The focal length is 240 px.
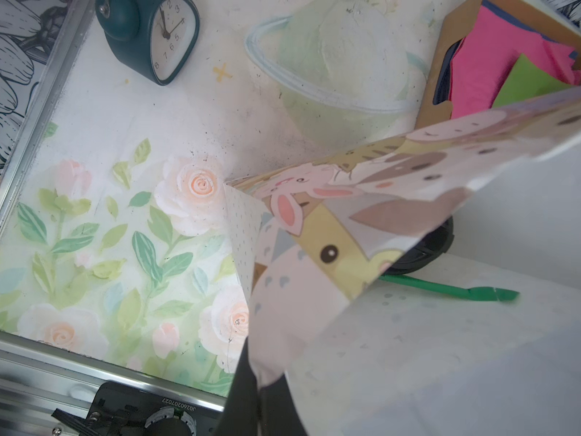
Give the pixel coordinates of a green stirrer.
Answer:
[449,290]

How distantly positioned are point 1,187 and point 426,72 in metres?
0.559

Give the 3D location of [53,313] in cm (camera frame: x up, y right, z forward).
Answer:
(-10.3, -27.2, 25.2)

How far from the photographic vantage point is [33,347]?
0.249 meters

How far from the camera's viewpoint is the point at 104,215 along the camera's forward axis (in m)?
0.261

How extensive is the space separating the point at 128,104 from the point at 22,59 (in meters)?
0.108

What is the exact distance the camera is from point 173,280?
290 millimetres

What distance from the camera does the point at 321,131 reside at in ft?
1.103

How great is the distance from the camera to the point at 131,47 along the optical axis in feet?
0.674

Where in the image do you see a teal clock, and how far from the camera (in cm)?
(154, 38), 20.9 cm

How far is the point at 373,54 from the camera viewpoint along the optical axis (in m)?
0.352

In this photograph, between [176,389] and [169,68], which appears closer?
[169,68]

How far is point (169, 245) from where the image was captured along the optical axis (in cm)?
28.6

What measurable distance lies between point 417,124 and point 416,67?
0.252 feet

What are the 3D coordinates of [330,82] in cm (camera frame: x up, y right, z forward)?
(17.2, 5.3, 33.6)

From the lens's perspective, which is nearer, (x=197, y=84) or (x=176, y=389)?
(x=197, y=84)

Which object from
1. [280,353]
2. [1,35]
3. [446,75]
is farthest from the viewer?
[446,75]

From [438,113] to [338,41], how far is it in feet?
0.525

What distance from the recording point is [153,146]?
10.69 inches
